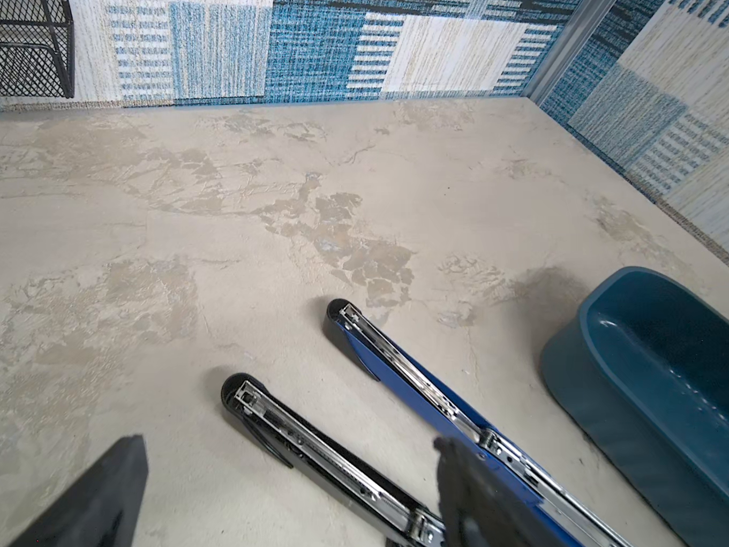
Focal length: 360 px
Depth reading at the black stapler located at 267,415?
24 cm

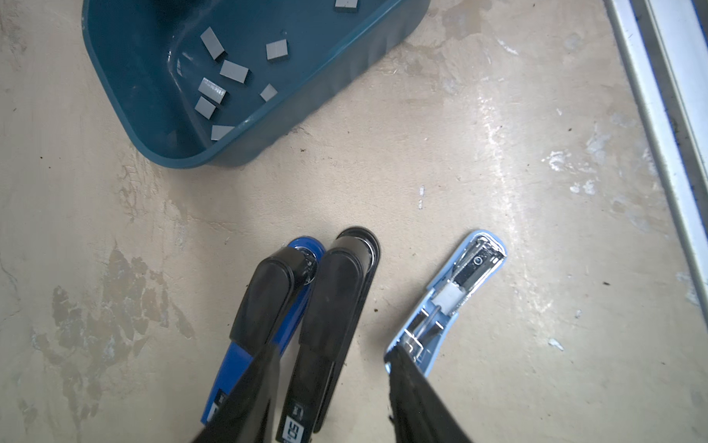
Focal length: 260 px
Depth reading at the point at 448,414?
7 cm

